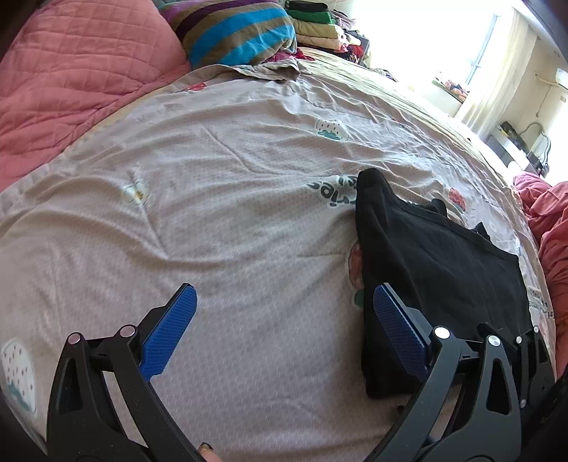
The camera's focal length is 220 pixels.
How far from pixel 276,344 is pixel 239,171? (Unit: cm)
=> About 17.3 centimetres apart.
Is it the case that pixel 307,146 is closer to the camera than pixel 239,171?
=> Nope
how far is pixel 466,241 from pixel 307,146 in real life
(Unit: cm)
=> 27.6 centimetres or so.
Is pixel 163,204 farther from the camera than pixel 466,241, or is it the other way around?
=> It would be pixel 466,241.
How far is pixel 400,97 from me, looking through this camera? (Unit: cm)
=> Its depth is about 82.7 centimetres.
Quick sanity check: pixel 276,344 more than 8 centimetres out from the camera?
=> Yep
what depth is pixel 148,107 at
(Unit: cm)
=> About 26.0 centimetres from the camera.
